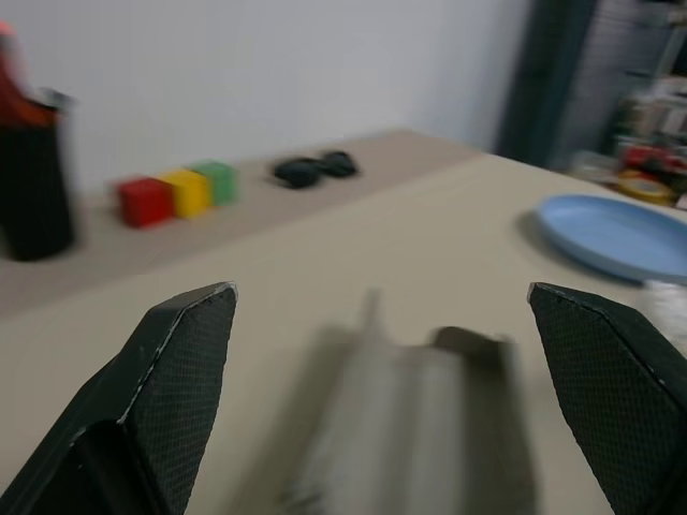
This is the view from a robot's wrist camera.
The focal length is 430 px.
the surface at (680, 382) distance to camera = 6.0 centimeters.
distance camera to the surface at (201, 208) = 46.9 centimeters.
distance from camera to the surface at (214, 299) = 8.7 centimeters.
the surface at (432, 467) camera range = 22.1 centimeters.
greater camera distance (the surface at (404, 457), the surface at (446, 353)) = The surface at (446, 353).
